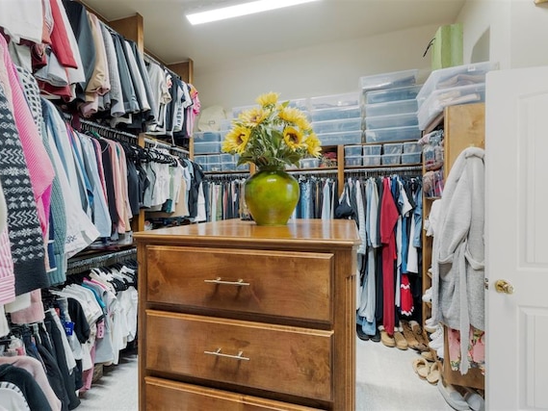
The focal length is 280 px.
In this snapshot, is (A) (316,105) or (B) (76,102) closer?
(B) (76,102)

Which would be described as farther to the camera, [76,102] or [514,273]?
[76,102]

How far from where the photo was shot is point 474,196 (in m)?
1.44

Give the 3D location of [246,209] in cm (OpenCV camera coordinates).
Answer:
(-14, 2, 143)

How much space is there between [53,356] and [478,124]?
259 cm

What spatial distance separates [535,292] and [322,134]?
203 cm

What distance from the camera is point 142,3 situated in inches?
90.4

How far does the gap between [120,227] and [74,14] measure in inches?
53.5

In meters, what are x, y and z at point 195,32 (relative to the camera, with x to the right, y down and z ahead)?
(-0.76, -1.67, 2.72)

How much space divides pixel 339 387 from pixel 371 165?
88.1 inches

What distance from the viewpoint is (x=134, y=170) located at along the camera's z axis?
6.83 feet

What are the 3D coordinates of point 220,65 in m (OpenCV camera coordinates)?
(-0.65, -1.70, 3.44)

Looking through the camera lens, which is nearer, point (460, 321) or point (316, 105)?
point (460, 321)

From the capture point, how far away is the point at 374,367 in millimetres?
2045

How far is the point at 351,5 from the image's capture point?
2.36 m

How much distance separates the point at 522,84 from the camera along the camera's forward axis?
1250 mm

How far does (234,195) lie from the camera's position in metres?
3.02

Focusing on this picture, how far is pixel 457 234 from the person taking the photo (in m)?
1.45

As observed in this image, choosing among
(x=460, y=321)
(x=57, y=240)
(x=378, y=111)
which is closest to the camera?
(x=57, y=240)

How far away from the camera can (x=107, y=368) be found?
211 cm

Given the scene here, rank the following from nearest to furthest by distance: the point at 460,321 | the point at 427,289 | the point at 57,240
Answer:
the point at 57,240, the point at 460,321, the point at 427,289

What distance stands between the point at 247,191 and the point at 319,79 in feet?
8.33

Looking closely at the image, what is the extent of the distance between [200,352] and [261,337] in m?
0.19
